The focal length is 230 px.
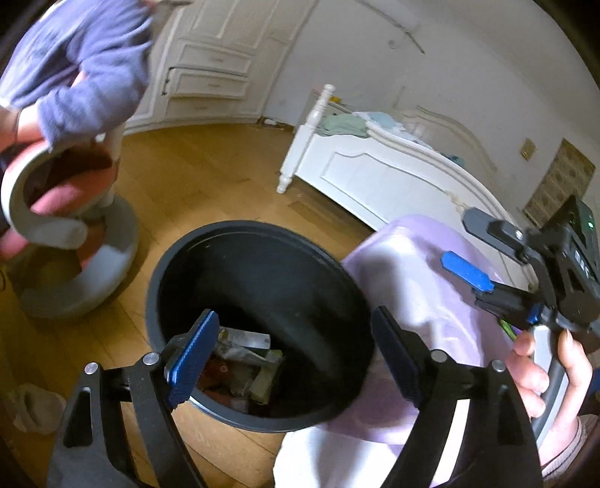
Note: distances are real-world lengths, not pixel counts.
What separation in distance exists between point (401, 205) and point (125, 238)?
1.20 metres

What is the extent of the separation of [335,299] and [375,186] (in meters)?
0.94

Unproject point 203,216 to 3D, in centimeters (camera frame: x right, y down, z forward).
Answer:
(-40.7, -15.4, 96.8)

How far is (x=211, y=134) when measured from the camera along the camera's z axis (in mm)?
1677

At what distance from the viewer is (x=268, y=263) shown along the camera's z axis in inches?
14.89

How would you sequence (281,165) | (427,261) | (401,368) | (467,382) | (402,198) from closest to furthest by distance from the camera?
(467,382)
(401,368)
(427,261)
(402,198)
(281,165)

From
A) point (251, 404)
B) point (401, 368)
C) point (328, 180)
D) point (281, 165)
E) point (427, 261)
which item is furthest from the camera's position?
point (281, 165)

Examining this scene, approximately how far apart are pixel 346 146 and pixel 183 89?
52.96 inches

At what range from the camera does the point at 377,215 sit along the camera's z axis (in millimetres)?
1178

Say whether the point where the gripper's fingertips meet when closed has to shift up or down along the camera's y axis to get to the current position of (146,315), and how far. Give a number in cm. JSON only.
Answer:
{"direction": "down", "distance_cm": 2.7}

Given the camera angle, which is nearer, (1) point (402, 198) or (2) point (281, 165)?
(1) point (402, 198)

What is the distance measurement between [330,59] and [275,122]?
1.08 meters

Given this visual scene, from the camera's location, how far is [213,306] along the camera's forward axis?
1.356ft

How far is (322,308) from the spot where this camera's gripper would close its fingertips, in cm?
24.9

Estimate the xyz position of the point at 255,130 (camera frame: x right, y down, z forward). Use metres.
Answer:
(-0.404, -1.246, 2.149)

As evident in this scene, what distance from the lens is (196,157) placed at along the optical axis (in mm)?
1325

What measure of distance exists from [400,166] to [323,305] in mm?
929

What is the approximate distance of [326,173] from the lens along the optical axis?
120.9cm

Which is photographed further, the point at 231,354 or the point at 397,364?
the point at 231,354

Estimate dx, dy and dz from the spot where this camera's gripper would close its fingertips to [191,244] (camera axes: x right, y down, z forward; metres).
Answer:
(-0.129, -0.043, 0.141)

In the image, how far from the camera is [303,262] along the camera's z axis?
0.36 meters

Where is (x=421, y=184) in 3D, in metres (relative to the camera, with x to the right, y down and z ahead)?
(0.622, -0.324, 0.982)

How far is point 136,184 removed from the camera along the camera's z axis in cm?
92.9

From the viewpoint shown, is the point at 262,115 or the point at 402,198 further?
the point at 262,115

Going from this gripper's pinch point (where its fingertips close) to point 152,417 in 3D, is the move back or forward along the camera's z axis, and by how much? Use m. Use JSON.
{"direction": "back", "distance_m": 0.087}

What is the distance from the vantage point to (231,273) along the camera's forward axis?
0.38 metres

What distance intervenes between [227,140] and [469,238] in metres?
1.84
